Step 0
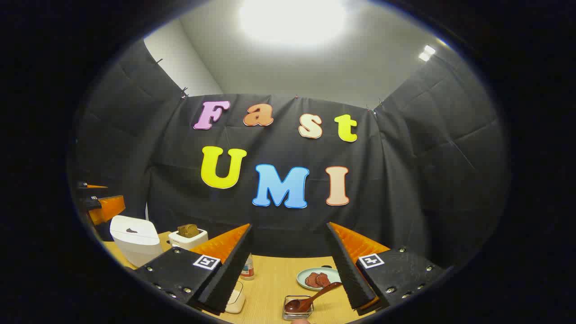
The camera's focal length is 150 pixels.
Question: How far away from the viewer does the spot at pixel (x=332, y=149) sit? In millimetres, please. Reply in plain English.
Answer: I'd estimate 1032 mm.

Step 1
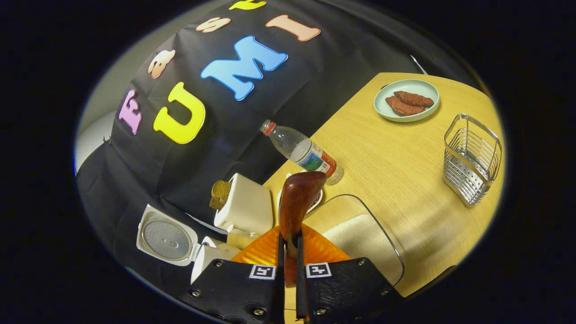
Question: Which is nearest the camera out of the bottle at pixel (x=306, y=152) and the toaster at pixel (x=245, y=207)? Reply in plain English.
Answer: The bottle is closer.

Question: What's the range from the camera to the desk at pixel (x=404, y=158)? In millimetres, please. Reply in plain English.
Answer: 233 mm.

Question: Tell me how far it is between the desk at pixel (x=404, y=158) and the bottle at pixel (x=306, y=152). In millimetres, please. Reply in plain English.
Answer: approx 213 mm

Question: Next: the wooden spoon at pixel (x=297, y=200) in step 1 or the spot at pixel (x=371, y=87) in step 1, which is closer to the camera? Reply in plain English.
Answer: Going with the wooden spoon at pixel (x=297, y=200) in step 1.

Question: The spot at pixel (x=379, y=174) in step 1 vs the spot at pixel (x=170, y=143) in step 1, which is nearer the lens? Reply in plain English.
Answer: The spot at pixel (x=379, y=174) in step 1 is nearer the lens.

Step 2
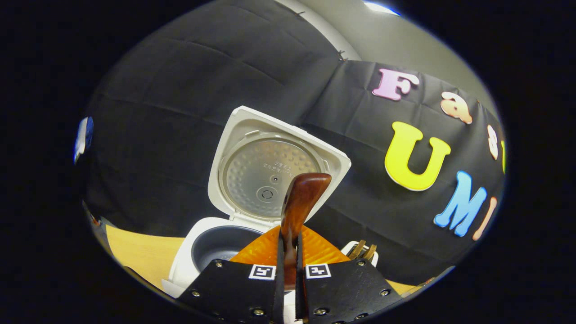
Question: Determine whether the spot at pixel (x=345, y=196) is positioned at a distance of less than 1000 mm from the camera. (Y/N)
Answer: Y

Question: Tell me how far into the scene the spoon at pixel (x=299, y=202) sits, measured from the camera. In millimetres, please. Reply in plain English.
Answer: Depth: 96 mm.

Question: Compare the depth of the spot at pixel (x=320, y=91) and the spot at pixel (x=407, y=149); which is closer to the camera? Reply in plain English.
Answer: It looks like the spot at pixel (x=407, y=149) is nearer.

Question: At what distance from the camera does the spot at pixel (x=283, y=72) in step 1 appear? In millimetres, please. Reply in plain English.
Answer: About 532 mm from the camera.

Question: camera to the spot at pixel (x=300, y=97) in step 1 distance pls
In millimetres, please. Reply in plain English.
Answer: Roughly 599 mm.

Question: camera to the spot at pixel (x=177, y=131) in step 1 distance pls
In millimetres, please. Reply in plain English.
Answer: Around 581 mm.

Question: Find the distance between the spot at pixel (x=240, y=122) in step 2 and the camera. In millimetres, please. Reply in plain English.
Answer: Looks like 185 mm.

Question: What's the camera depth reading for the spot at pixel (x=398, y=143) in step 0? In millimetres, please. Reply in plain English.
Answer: Roughly 807 mm.

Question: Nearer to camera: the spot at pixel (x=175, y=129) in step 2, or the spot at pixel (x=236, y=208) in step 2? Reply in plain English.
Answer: the spot at pixel (x=236, y=208) in step 2

